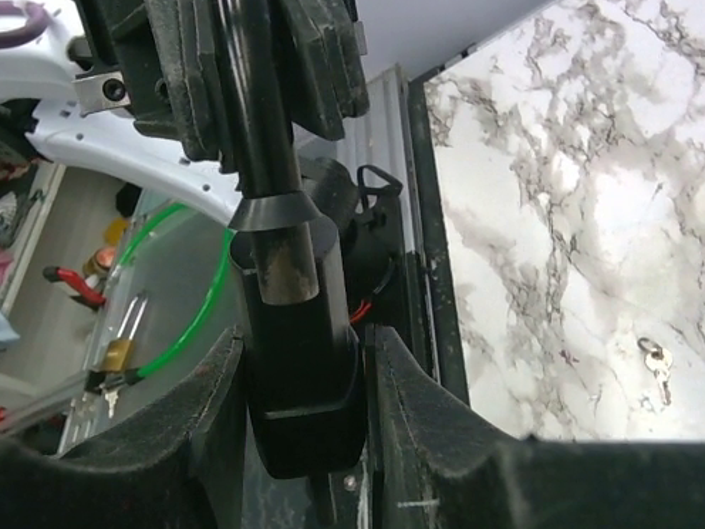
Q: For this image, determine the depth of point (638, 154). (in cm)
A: It's roughly 42 centimeters from the lens.
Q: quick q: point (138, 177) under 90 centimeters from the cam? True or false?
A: True
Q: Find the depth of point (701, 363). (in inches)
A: I'd estimate 13 inches.
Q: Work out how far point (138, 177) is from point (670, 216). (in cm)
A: It's about 39 centimeters.
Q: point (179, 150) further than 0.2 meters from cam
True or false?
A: True
